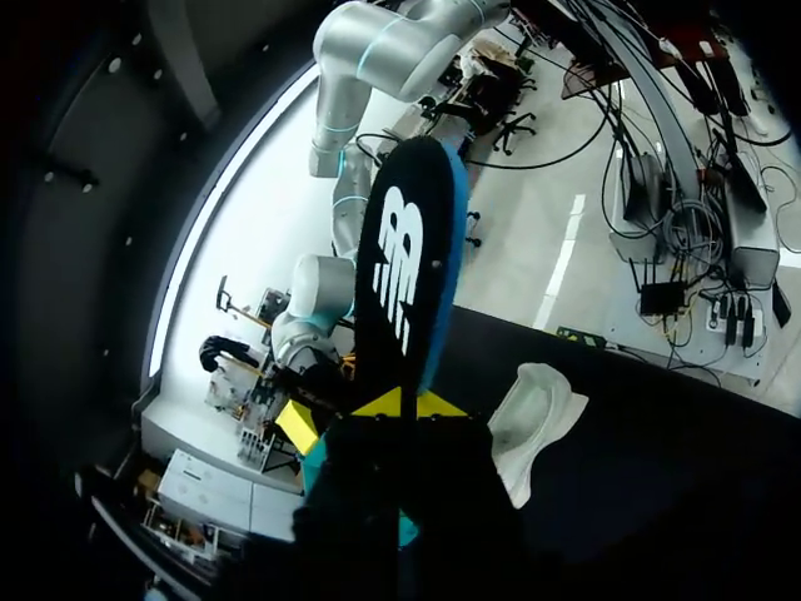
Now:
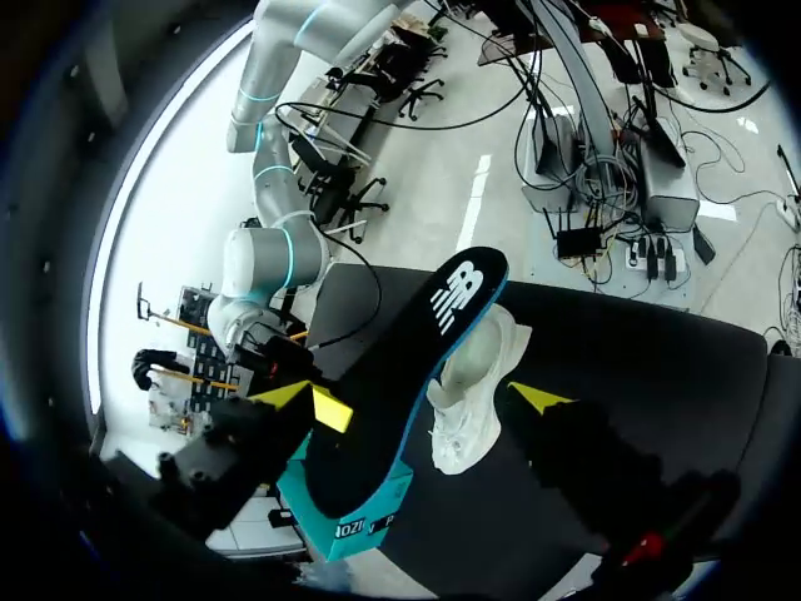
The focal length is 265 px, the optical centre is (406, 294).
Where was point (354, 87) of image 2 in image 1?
[449, 117]
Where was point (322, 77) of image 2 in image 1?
[416, 104]
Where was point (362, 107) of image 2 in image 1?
[458, 138]
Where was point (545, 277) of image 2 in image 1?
[624, 334]
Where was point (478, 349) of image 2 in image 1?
[529, 411]
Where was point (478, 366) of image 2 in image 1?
[525, 428]
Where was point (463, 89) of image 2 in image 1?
[555, 124]
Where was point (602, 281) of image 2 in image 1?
[681, 343]
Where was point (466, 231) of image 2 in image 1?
[556, 274]
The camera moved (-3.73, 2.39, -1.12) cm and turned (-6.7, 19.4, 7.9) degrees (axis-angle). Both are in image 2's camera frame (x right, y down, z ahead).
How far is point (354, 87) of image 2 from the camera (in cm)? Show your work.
In image 1: (449, 117)
Lens distortion: too large to triangulate
Depth by eye ≈ 304.1 cm
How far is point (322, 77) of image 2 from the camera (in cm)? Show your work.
In image 1: (416, 104)
Lens distortion: too large to triangulate
Depth by eye ≈ 270.9 cm
